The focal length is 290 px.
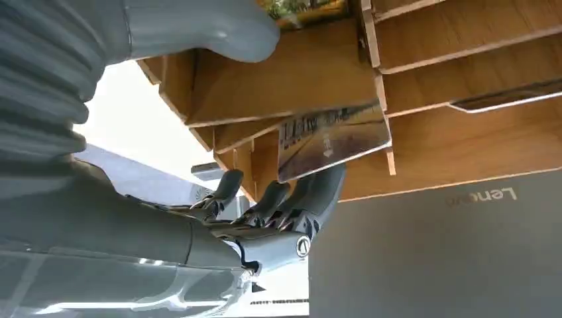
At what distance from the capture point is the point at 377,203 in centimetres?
32.5

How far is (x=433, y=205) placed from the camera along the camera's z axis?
297 millimetres

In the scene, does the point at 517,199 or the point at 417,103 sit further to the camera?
the point at 517,199

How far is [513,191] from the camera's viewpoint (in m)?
0.272

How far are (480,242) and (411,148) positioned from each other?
14.9 centimetres

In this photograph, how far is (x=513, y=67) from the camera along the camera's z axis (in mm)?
136

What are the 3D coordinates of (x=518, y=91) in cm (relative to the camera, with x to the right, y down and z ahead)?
(10.8, -3.2, 12.9)

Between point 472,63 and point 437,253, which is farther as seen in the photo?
point 437,253

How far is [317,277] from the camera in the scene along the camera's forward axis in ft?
1.013

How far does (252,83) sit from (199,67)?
0.044 m

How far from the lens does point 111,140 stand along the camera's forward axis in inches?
15.25

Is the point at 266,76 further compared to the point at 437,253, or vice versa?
the point at 437,253

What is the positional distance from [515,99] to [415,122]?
0.076 metres

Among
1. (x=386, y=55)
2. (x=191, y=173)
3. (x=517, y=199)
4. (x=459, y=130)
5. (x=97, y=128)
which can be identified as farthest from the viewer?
(x=191, y=173)

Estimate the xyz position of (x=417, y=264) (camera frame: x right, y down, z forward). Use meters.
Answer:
(0.131, 0.100, 0.275)

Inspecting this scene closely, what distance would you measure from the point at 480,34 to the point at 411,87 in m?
0.037

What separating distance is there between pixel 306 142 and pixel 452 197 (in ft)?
0.768

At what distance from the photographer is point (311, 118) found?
0.141 metres

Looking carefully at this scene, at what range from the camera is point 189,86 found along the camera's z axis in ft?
0.546

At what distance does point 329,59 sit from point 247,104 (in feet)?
0.153

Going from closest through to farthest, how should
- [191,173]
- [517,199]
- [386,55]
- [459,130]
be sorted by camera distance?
1. [386,55]
2. [459,130]
3. [517,199]
4. [191,173]

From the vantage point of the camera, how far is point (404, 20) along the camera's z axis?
134mm

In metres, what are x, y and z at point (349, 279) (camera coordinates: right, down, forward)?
(0.070, 0.122, 0.294)
